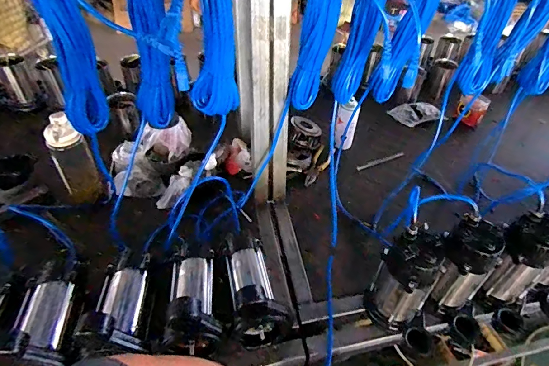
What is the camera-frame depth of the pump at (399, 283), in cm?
69.7
